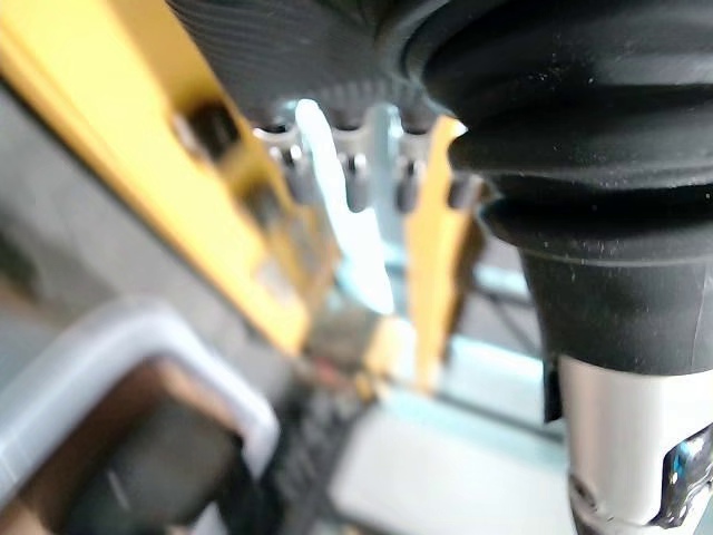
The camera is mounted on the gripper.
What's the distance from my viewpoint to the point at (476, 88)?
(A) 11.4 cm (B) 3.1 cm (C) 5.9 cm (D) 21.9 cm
(C) 5.9 cm

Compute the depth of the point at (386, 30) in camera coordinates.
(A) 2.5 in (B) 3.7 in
(A) 2.5 in

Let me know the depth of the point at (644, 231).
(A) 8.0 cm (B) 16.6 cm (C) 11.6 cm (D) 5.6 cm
(D) 5.6 cm

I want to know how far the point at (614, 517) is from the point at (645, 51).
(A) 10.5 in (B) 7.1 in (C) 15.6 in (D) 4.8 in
(D) 4.8 in

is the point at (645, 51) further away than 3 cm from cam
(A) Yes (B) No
(A) Yes

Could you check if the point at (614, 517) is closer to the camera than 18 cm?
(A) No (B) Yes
(B) Yes

